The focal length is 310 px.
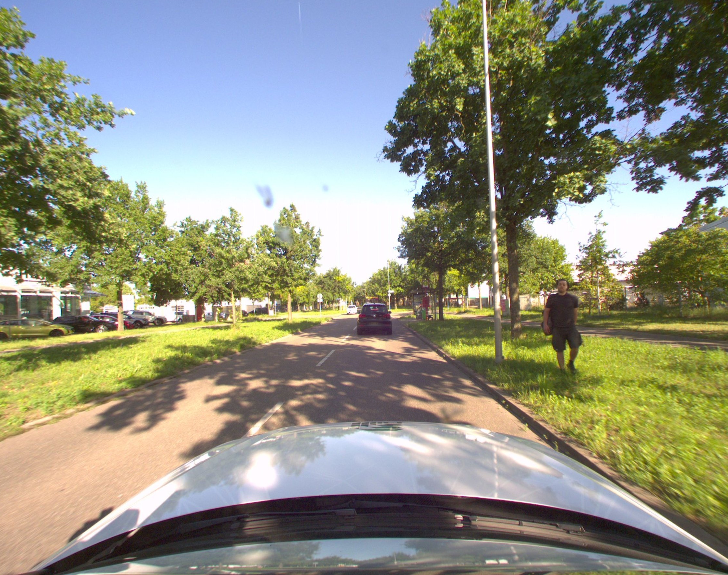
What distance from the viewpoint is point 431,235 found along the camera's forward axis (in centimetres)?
2163

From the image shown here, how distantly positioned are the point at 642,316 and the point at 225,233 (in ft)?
71.5

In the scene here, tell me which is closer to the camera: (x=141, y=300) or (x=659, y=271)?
(x=659, y=271)

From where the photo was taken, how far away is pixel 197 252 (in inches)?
1307

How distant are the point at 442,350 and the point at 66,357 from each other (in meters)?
12.5

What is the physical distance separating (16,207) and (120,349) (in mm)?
7521

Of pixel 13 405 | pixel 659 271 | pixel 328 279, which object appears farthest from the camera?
pixel 328 279

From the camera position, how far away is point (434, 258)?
22446 mm

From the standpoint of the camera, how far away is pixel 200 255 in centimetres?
3303

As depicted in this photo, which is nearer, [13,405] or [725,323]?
[13,405]

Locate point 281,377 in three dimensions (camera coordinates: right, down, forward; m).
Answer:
(-1.81, 1.96, 6.91)

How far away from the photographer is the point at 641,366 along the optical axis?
19.3ft

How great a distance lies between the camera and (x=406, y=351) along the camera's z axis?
1025 centimetres

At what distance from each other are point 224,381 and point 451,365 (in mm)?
5281

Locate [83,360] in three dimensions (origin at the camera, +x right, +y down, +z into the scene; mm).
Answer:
(-8677, 2260, 9902)

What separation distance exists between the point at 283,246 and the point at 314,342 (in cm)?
1512

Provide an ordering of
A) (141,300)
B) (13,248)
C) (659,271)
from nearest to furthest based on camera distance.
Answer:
(13,248), (659,271), (141,300)

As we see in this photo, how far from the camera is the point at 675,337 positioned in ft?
29.7

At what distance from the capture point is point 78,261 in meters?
20.5

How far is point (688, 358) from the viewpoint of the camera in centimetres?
600

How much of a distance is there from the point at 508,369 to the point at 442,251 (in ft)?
58.4

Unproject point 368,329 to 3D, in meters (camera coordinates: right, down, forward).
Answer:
(0.24, 2.09, 15.77)

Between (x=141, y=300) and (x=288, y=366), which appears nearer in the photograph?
(x=288, y=366)
